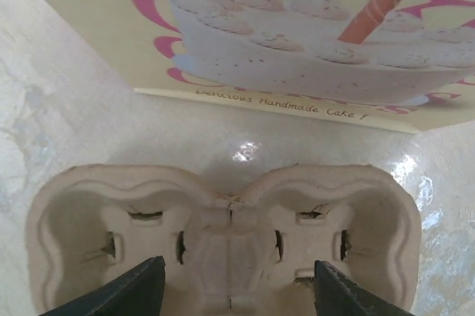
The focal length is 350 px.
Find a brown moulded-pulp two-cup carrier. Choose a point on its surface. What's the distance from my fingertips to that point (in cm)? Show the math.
Where the fingertips would meet: at (237, 264), depth ≈ 14.8 cm
Brown moulded-pulp two-cup carrier: at (240, 253), depth ≈ 18.9 cm
Forward = object depth − fingertip depth = 18.9 − 14.8 = 4.1 cm
Right of the fingertips ≈ -0.1 cm
Down from the fingertips ≈ 0.0 cm
Total distance = √(forward² + right² + down²) = √(4.1² + (-0.1)² + 0.0²) = 4.1 cm
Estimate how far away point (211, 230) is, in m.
0.19
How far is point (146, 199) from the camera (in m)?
0.19
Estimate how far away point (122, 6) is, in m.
0.11
